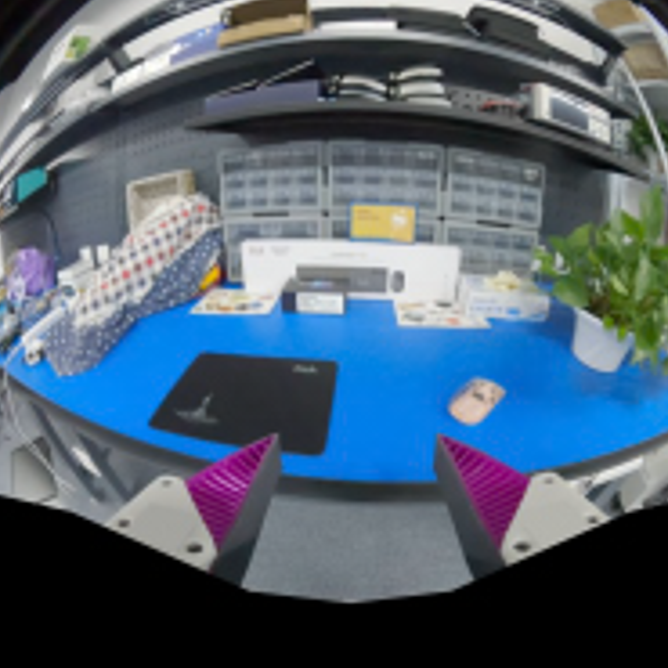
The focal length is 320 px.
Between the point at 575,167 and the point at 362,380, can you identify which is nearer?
the point at 362,380

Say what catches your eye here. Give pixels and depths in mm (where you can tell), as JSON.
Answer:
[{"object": "potted green plant", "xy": [626, 279]}, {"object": "small beige mouse", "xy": [478, 398], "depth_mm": 412}, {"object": "black mouse mat", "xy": [247, 395], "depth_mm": 458}]

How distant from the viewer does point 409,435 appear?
384mm

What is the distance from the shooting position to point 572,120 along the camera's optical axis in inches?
15.35

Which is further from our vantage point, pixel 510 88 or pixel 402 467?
pixel 510 88

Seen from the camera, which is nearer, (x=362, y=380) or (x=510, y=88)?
(x=362, y=380)

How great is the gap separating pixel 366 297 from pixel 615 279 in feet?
1.858

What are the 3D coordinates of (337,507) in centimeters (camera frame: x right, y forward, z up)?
(0.6, 110.2, -67.8)

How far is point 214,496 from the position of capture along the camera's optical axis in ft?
0.316

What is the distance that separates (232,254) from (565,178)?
108.1cm

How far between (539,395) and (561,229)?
0.727m

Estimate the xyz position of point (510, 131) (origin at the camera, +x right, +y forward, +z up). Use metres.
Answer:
(0.396, 0.518, 0.454)

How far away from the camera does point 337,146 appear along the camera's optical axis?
659mm

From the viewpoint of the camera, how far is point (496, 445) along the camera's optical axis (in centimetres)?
35.0

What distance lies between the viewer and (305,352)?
57.0cm

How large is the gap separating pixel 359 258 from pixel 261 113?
40.3 centimetres

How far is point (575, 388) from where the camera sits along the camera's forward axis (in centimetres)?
42.6

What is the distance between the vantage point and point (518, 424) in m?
0.378
